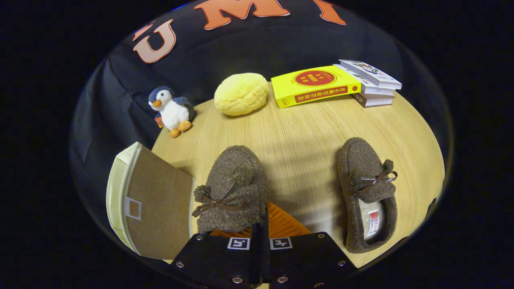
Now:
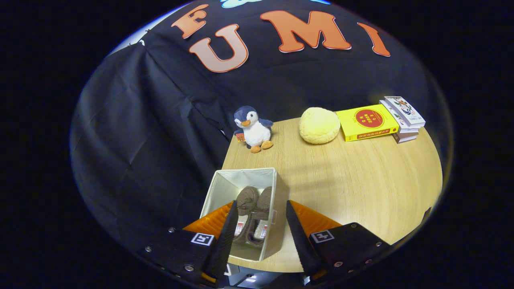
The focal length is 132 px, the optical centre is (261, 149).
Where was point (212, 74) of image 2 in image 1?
[148, 66]
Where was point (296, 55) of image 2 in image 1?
[223, 30]
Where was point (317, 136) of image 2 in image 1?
[230, 103]
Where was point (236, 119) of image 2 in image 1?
[149, 102]
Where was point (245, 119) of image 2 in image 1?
[155, 99]
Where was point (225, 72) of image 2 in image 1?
[157, 61]
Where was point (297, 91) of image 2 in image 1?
[226, 64]
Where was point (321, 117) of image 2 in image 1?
[236, 78]
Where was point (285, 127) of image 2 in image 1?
[210, 105]
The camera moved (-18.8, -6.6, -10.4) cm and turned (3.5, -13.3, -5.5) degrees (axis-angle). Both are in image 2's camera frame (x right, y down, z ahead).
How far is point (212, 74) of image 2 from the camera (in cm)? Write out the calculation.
Same point in image 1: (148, 66)
Lens distortion: too large to triangulate
Estimated depth ≈ 61.1 cm
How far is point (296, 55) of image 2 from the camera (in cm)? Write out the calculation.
Same point in image 1: (223, 30)
Lens distortion: too large to triangulate
Estimated depth ≈ 43.0 cm
